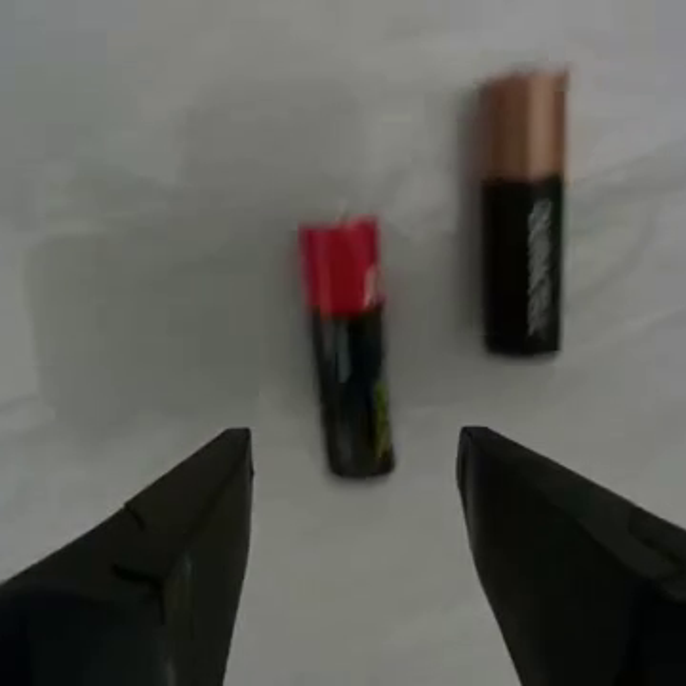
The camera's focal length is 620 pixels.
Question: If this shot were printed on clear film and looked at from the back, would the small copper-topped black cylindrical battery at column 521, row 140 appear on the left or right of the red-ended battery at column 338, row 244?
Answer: left

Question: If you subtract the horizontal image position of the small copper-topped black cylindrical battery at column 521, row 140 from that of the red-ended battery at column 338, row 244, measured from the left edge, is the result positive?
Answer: no

